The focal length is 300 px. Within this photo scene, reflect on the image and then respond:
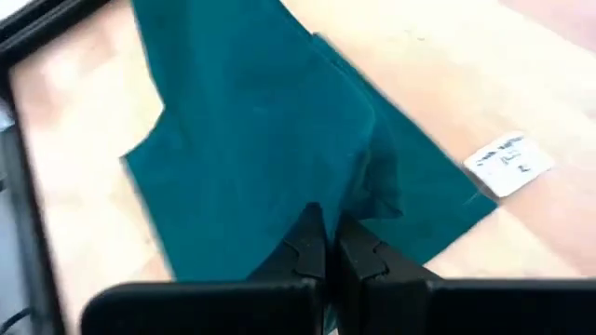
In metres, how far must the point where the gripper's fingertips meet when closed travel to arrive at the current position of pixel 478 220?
0.156

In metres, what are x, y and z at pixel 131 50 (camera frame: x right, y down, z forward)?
(-0.208, -0.147, 0.374)

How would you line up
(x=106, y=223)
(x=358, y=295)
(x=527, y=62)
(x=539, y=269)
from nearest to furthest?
(x=358, y=295) < (x=539, y=269) < (x=527, y=62) < (x=106, y=223)

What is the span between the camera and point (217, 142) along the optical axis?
0.286m

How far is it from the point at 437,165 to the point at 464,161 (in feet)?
0.064

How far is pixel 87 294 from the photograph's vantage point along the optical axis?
0.865 ft

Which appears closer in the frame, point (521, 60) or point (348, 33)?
point (521, 60)

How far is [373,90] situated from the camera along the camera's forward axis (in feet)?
0.887

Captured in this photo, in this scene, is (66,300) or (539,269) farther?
(66,300)

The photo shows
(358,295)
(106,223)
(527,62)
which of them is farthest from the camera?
(106,223)

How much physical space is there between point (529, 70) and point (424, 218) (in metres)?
0.153

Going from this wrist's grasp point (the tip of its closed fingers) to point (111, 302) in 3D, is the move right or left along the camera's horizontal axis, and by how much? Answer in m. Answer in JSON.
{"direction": "left", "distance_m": 0.032}

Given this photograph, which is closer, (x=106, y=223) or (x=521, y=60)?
(x=521, y=60)

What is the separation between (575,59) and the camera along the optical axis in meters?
0.238

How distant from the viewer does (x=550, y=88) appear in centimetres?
23.4

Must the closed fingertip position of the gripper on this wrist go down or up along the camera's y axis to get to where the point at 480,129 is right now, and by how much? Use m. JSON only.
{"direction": "up", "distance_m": 0.049}

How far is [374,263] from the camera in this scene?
6.4 cm

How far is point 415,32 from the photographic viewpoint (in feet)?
0.931

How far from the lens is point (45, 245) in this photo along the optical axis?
0.294 m

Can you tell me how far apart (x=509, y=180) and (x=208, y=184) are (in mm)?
242

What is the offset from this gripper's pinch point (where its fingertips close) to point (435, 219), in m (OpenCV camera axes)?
(0.089, 0.018, 0.110)

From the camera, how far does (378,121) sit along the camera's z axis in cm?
25.4

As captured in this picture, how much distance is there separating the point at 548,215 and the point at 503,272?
5.0 cm

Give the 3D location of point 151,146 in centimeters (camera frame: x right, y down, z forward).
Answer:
(-15.0, -2.2, 30.7)

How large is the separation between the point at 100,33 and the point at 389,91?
1.284 feet

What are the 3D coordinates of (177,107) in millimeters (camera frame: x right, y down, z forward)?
(-127, -64, 316)
